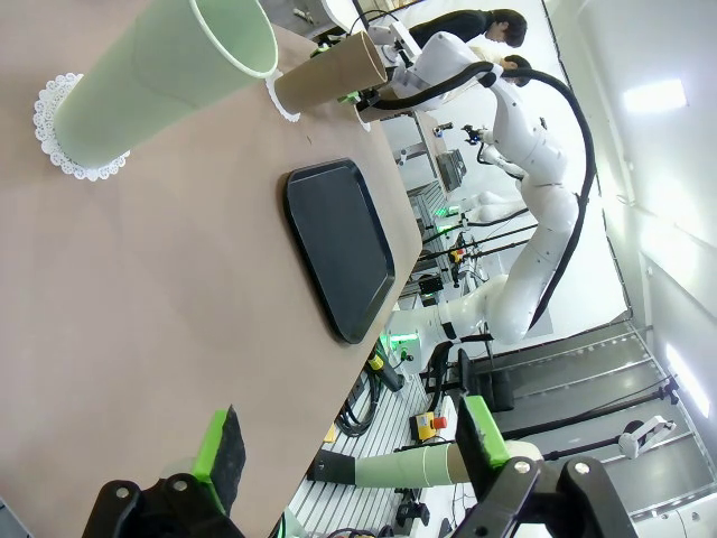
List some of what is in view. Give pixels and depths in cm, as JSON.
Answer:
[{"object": "mint cup", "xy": [157, 73], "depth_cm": 18.4}]

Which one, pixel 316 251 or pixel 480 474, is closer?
pixel 480 474

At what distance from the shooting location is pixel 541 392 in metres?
3.40

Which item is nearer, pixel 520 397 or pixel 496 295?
pixel 496 295

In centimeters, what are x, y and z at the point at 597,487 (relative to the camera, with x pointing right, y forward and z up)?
(6.3, 8.1, -5.3)

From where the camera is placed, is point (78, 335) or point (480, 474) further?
point (78, 335)

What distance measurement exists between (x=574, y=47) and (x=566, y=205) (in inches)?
149.33

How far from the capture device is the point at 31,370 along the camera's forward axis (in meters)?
0.18

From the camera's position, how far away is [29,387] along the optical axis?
0.17 meters

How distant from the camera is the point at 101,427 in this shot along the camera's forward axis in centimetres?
21.2

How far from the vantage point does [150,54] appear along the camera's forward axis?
0.575ft

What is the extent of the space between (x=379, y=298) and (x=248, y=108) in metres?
0.43

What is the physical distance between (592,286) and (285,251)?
12.786ft

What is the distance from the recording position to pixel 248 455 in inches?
13.06

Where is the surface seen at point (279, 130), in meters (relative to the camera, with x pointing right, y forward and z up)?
(-0.114, 0.606, 0.232)

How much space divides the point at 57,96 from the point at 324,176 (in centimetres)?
51.5

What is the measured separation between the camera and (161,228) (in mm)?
320

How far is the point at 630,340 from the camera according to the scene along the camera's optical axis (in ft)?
12.03
